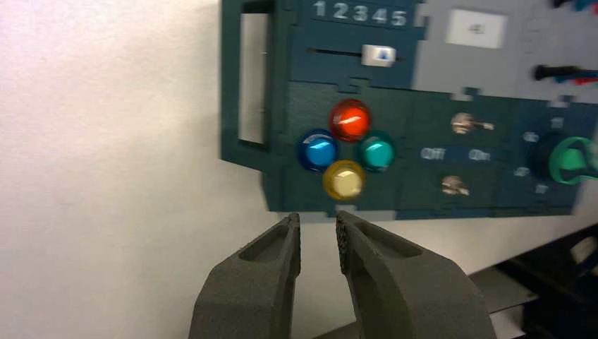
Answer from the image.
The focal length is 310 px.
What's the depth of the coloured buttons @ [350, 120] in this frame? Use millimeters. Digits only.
227
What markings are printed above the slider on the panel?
The numbers 1 to 5 are printed in a row above it.
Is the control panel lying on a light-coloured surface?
Yes, the panel is resting on a pale surface.
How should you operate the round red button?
Close your fingers and press straight down gently.
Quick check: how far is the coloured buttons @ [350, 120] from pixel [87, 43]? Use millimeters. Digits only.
237
